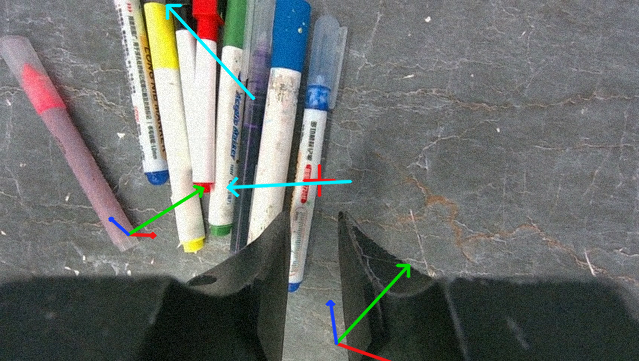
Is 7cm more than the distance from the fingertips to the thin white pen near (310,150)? Yes
